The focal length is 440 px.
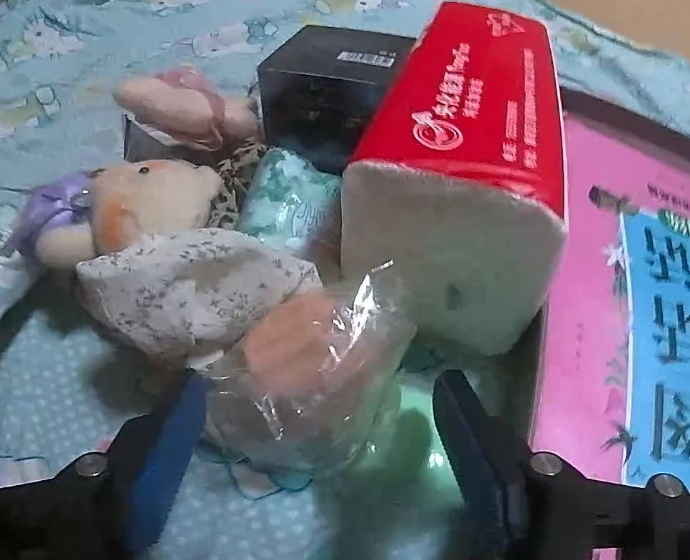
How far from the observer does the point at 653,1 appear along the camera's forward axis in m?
0.533

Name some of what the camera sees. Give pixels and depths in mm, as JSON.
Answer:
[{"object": "floral cloth pouch", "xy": [197, 295], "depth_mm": 125}, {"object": "dark tray", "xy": [689, 331], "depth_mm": 180}, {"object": "red tissue pack", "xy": [468, 174], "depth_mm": 124}, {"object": "black box", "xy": [325, 88], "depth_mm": 207}]

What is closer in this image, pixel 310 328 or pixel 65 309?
pixel 310 328

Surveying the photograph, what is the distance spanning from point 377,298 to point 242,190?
0.092 m

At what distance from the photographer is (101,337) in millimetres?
183

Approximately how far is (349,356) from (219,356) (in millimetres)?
40

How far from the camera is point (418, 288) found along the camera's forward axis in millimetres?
164

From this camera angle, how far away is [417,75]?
16.1cm

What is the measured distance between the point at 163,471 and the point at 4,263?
148mm

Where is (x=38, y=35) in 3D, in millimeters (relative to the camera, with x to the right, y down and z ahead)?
(-355, -283, 360)

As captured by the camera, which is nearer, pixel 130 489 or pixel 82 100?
pixel 130 489

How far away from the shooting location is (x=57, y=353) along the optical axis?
0.177 meters

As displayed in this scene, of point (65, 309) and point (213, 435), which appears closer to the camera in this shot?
point (213, 435)

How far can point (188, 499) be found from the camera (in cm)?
14.7

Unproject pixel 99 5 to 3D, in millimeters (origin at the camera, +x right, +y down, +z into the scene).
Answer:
(-307, -346, 413)

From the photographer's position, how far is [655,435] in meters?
0.153

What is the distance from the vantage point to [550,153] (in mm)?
133

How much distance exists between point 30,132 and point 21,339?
19.5 cm
